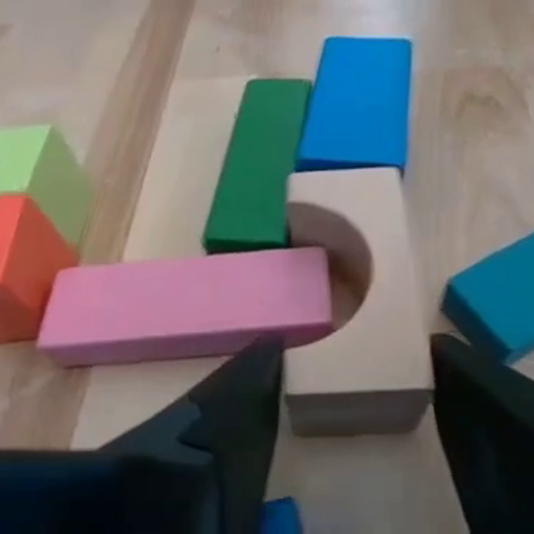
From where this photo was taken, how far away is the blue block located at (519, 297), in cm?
Depth: 12.0 centimeters.

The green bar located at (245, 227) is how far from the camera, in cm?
It's 13.4 centimeters away.

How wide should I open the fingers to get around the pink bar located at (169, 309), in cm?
It's about 2.6 centimeters across.

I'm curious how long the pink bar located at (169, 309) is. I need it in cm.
It's 7.4 centimeters long.

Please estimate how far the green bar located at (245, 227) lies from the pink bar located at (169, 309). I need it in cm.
Estimated: 3.0 centimeters.

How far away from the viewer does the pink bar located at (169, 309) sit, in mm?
123 millimeters, roughly.

